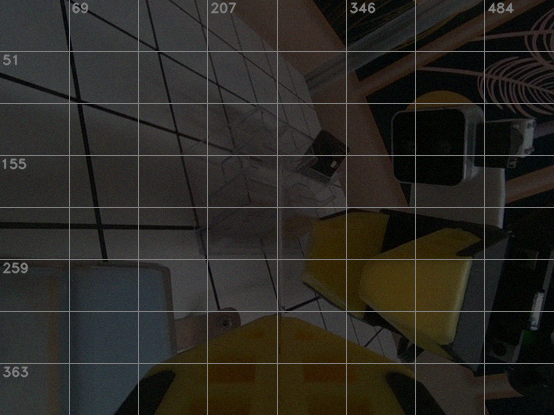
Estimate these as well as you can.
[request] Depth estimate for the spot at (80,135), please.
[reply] 24.5 cm.
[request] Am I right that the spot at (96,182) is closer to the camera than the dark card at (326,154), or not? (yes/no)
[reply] Yes.
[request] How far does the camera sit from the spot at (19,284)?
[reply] 17.7 cm.
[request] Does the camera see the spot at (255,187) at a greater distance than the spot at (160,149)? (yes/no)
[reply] Yes.
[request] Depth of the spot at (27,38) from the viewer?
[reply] 23.7 cm.
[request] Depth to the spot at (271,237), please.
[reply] 40.4 cm.
